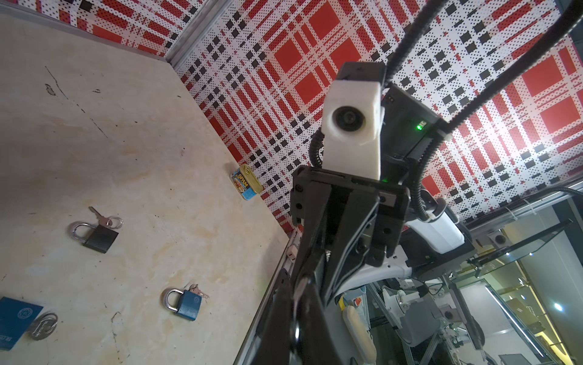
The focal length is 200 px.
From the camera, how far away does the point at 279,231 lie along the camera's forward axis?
72.9 cm

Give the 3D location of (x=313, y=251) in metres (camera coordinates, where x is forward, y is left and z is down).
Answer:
(0.135, -0.012, 0.044)

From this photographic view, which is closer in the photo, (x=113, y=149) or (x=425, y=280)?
(x=113, y=149)

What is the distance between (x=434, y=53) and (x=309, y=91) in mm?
365

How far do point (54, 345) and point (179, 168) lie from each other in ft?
1.106

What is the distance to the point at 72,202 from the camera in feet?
0.993

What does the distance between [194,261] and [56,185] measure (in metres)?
0.235

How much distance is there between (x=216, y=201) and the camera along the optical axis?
548 millimetres

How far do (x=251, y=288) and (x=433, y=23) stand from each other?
2.657 ft

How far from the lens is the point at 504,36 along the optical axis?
0.538 meters

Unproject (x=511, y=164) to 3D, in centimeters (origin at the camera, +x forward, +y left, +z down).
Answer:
(61.2, -64.5, -4.5)

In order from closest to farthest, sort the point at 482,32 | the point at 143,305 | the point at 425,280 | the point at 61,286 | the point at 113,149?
1. the point at 61,286
2. the point at 143,305
3. the point at 113,149
4. the point at 425,280
5. the point at 482,32

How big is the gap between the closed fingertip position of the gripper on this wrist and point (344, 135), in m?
0.098

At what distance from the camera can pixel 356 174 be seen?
0.181 m

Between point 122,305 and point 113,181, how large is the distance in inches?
7.70

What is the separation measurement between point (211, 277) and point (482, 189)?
32.04 inches

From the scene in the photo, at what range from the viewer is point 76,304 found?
0.257 metres

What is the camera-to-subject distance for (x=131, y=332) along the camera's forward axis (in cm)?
28.5

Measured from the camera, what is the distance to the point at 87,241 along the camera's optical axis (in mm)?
289

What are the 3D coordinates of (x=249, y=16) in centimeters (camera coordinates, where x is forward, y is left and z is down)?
(65.7, 14.9, -49.1)

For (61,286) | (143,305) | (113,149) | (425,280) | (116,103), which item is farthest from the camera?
(116,103)

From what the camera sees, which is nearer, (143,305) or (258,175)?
(143,305)

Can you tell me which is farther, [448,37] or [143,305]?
[448,37]

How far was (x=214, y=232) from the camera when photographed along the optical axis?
49.2 centimetres

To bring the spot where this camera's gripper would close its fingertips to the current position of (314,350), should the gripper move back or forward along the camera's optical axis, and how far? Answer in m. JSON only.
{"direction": "back", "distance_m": 0.035}

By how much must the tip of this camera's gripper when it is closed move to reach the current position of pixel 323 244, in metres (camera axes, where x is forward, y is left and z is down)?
(0.058, -0.021, -0.007)

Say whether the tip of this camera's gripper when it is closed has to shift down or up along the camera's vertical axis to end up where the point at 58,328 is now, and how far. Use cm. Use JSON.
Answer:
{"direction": "down", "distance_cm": 10.8}
